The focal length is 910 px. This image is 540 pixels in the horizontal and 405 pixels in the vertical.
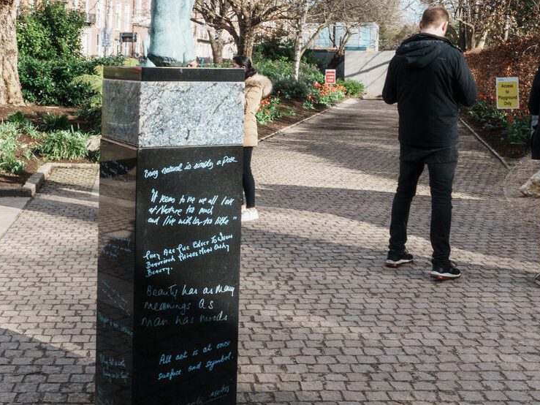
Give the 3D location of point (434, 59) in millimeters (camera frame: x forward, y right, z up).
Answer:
(6815, 1193, 1048)

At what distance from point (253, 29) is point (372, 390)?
25.0 meters

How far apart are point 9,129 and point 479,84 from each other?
18.0 meters

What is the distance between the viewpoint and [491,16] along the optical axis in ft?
49.1

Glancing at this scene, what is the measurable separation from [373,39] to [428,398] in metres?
68.5

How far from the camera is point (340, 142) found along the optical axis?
19791 mm

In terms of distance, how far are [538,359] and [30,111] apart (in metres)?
13.8

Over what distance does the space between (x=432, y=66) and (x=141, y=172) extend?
3.80m

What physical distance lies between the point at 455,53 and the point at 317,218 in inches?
138

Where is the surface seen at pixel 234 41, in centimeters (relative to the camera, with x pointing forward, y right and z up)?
(3378, -135, 600)

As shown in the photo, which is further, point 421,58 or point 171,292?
point 421,58

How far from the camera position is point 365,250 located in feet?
26.9

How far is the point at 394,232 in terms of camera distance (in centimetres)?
749

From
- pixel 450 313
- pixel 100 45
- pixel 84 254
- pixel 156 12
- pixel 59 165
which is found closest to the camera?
pixel 156 12

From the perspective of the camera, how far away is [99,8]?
70760mm

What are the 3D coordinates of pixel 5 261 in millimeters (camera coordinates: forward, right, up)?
(7361, -2196, -490)

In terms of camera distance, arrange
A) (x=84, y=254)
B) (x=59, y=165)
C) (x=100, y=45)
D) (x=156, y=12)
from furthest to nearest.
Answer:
(x=100, y=45) > (x=59, y=165) > (x=84, y=254) > (x=156, y=12)

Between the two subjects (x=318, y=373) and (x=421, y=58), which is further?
(x=421, y=58)

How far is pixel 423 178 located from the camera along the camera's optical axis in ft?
46.4

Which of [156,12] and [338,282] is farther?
[338,282]

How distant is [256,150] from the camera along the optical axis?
692 inches

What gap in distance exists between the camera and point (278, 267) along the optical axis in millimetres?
7381

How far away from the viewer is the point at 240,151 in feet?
12.6
